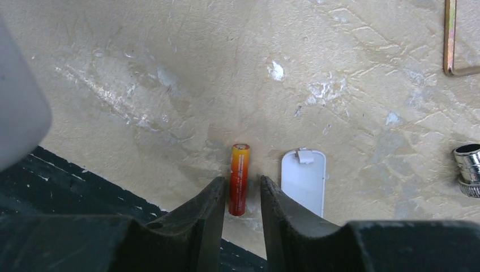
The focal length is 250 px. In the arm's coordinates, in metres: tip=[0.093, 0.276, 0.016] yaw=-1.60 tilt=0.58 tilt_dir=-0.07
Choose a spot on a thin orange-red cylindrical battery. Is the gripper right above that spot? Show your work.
Thin orange-red cylindrical battery: at (240, 150)
Spot straight below the gripper: (241, 182)
Gap right in the image ≈ 0.000 m
Gap up in the image ≈ 0.021 m
Image right, in the arm's axes = (cos(yaw), sin(yaw)) = (cos(-1.60), sin(-1.60)) = (-0.029, -1.000)
Image up, in the arm's axes = (-sin(yaw), cos(yaw)) = (1.000, -0.029)
Move = gap right × image right + gap up × image up = 0.000 × (-0.029, -1.000) + 0.021 × (1.000, -0.029) = (0.021, -0.001) m
New position = tip + move = (0.093, 0.276) + (0.021, -0.001) = (0.114, 0.275) m
Length of the move = √(0.021² + (-0.001)²) = 0.021 m
Lined up (within 0.02 m)? 0.021 ≥ 0.02, so no
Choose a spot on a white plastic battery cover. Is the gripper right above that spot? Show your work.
White plastic battery cover: at (304, 161)
Spot straight below the gripper: (241, 182)
Gap right in the image ≈ 0.037 m
Gap up in the image ≈ 0.013 m
Image right, in the arm's axes = (cos(yaw), sin(yaw)) = (cos(-1.60), sin(-1.60)) = (-0.029, -1.000)
Image up, in the arm's axes = (-sin(yaw), cos(yaw)) = (1.000, -0.029)
Move = gap right × image right + gap up × image up = 0.037 × (-0.029, -1.000) + 0.013 × (1.000, -0.029) = (0.012, -0.037) m
New position = tip + move = (0.093, 0.276) + (0.012, -0.037) = (0.105, 0.239) m
Length of the move = √(0.012² + (-0.037)²) = 0.039 m
Lined up (within 0.02 m)? 0.039 ≥ 0.02, so no
